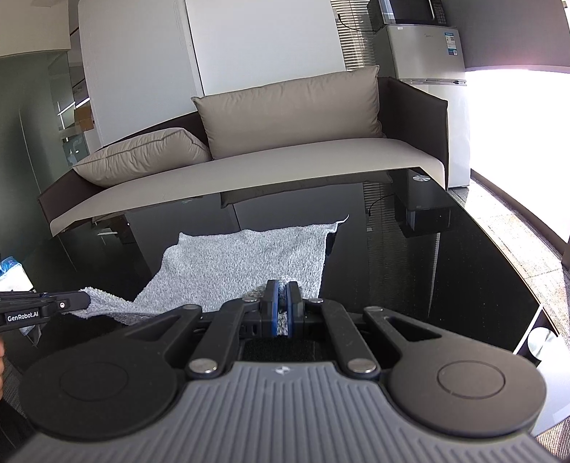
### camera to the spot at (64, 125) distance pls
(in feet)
7.7

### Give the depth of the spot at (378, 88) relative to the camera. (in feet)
3.7

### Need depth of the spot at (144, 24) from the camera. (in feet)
4.1

